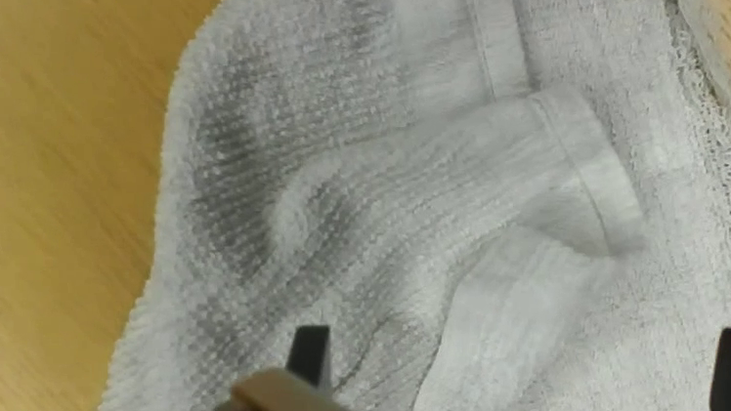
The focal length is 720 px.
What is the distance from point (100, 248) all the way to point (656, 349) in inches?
8.70

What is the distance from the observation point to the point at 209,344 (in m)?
0.245

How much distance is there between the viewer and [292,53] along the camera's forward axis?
0.266 m

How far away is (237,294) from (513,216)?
4.09 inches

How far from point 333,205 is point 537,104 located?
0.082 metres

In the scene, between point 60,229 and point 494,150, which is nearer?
point 494,150

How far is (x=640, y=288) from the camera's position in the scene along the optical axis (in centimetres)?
25.9

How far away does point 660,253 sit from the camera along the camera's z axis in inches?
10.11

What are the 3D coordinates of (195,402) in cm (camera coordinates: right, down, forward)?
(-5.9, 6.9, 24.8)

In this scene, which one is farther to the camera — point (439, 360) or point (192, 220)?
point (439, 360)

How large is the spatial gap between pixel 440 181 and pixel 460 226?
1.9 centimetres

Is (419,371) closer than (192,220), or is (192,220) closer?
(192,220)

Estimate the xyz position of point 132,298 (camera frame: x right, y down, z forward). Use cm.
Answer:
(-9.5, 3.8, 29.4)

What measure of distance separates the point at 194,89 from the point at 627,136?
0.154 meters

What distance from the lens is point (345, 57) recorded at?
0.883 ft

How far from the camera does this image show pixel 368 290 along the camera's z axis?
10.78 inches

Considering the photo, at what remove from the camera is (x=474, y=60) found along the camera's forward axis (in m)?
0.263

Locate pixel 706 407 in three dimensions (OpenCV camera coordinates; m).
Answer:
(0.127, 0.076, 0.259)

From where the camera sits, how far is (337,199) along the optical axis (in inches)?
10.45

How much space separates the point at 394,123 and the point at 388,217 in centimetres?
3.5

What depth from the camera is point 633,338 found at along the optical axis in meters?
0.261
